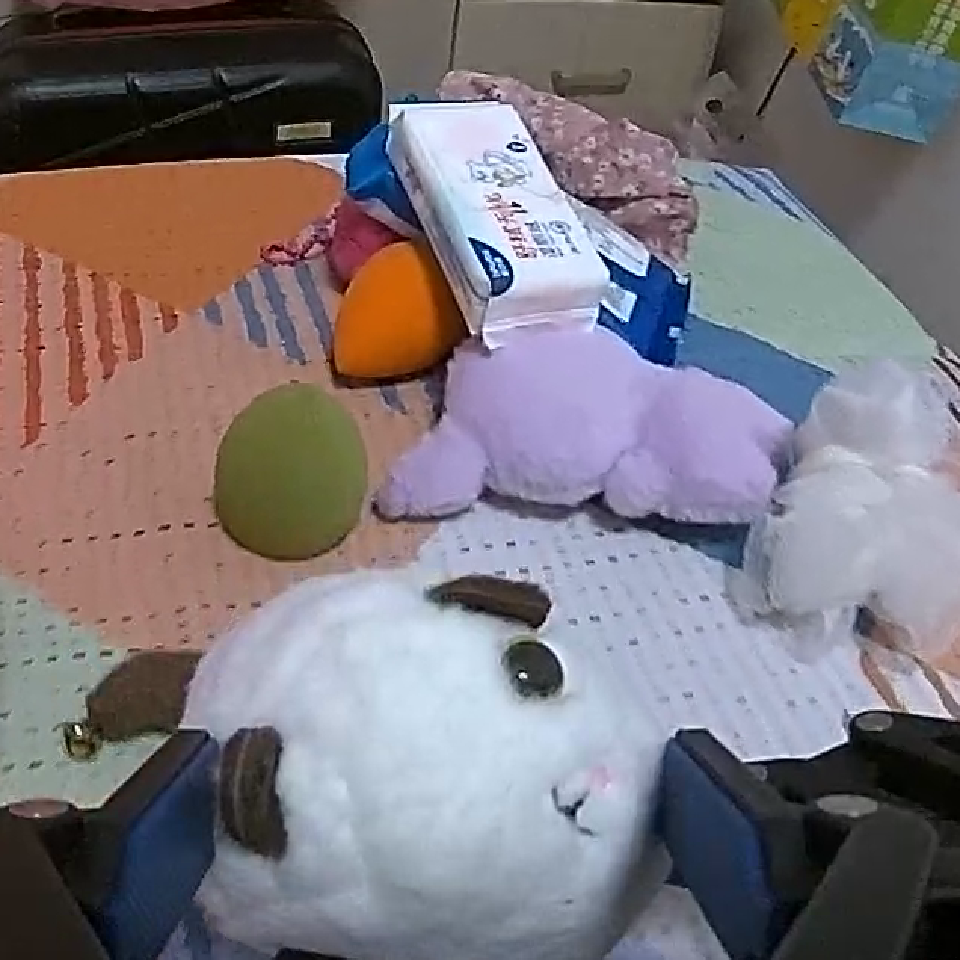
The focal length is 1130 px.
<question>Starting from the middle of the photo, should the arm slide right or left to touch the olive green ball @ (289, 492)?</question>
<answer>left</answer>
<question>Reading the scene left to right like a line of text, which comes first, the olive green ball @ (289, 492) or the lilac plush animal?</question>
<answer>the olive green ball</answer>
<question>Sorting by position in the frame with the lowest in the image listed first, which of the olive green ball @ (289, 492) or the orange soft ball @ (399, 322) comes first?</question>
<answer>the olive green ball</answer>
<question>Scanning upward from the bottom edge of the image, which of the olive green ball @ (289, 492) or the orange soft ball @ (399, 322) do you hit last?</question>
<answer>the orange soft ball</answer>
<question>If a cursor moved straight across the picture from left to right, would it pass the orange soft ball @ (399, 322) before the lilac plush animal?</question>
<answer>yes</answer>
